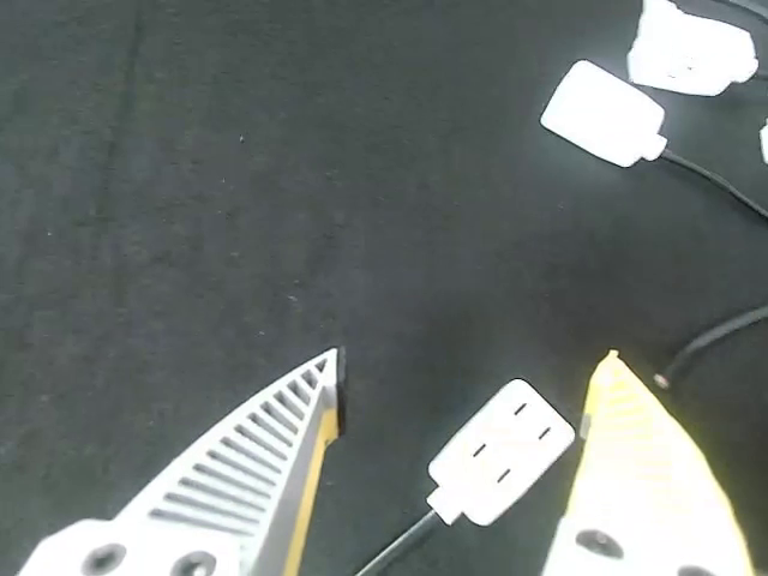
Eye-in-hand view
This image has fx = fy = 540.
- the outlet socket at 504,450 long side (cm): 7
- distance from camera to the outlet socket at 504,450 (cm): 23
